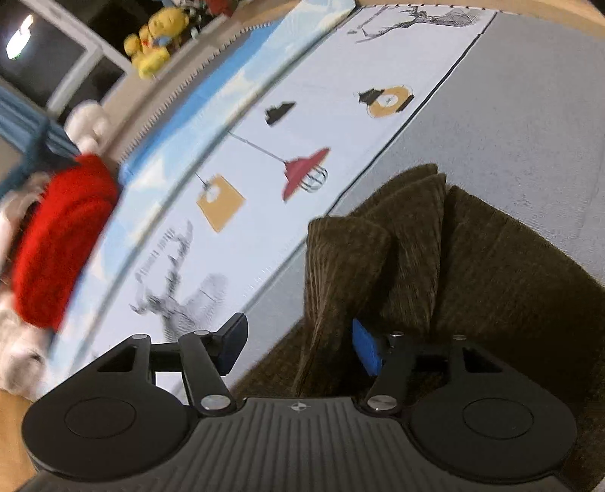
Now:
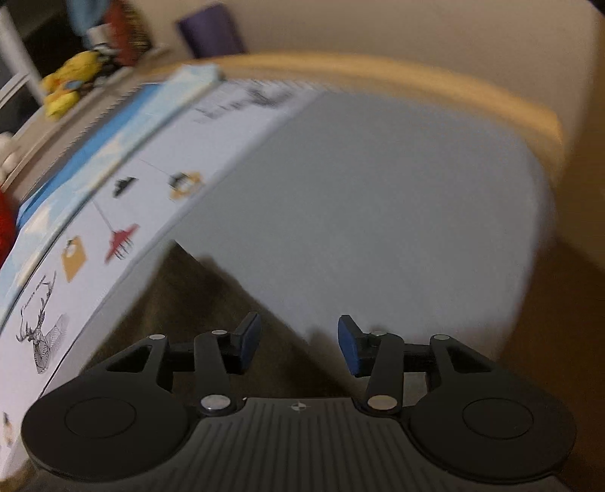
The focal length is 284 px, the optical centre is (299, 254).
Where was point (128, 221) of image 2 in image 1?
[308, 147]
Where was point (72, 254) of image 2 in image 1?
[216, 198]
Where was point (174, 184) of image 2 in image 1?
[367, 100]
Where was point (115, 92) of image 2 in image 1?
[214, 41]
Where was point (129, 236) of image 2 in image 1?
[319, 162]
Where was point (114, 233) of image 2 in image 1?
[285, 163]
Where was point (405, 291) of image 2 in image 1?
out of view
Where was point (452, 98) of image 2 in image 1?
out of view
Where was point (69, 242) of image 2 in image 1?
[207, 186]
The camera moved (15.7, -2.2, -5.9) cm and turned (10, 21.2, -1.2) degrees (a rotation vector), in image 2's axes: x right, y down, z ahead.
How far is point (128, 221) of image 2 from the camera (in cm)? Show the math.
Match in image 1: (308, 147)
Lens distortion: too large to triangulate
Depth ≈ 38.8 cm
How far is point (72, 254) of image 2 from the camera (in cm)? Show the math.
Match in image 1: (216, 198)
Lens distortion: too large to triangulate
Depth ≈ 40.1 cm
